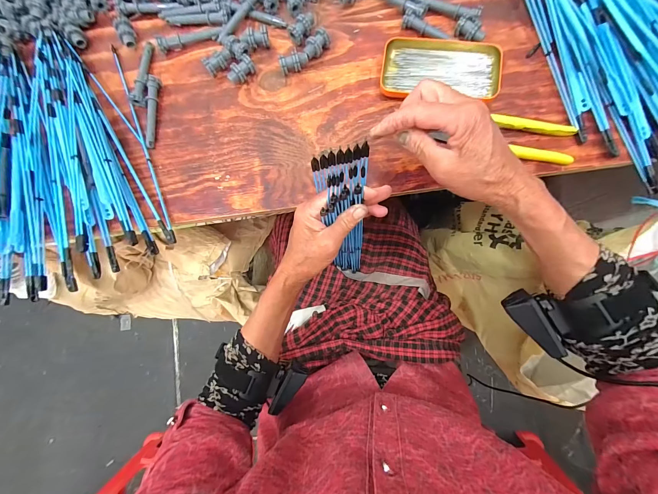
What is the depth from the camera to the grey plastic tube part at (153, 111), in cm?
39.5
